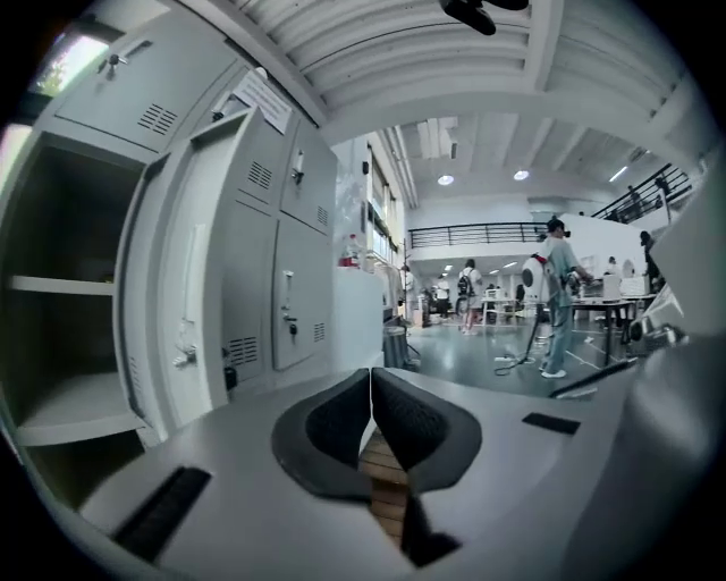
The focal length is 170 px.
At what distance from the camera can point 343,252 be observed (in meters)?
0.933

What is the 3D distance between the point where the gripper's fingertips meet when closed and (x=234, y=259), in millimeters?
382

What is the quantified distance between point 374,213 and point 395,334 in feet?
9.136

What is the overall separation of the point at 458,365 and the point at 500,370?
0.489 metres

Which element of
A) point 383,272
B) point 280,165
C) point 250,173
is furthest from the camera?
point 383,272

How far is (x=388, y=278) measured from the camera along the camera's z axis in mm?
2723

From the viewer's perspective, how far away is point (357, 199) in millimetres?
1097

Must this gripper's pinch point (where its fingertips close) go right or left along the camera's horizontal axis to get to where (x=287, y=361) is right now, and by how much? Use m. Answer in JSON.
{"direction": "left", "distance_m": 0.231}

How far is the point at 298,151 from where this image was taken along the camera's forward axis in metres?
0.487

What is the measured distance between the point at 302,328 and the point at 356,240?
645 millimetres

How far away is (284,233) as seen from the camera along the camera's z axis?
17.97 inches

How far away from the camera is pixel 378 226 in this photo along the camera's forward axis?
366.5 centimetres

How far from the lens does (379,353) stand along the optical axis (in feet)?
3.410

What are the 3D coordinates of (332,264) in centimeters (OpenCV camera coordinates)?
(-13.5, -9.1, 70.0)

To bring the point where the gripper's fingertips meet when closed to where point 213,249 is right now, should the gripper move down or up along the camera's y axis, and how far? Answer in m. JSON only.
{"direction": "up", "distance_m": 0.130}

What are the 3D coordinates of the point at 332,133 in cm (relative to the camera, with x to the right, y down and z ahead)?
(-29.7, -141.2, 124.1)

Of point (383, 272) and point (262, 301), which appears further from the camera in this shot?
point (383, 272)

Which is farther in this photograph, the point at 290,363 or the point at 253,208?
the point at 290,363

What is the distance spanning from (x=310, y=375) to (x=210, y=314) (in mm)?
387

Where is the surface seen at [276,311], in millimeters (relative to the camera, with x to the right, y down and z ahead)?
(-238, 67, 424)

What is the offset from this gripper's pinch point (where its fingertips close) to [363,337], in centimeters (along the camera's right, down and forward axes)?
(-1.7, 20.9, 74.4)

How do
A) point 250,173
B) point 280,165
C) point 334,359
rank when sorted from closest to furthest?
1. point 250,173
2. point 280,165
3. point 334,359

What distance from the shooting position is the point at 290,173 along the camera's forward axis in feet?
1.528

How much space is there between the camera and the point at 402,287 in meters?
2.720

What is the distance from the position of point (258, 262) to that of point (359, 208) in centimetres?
89.0

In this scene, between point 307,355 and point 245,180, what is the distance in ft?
1.772

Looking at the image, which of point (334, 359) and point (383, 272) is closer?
point (334, 359)
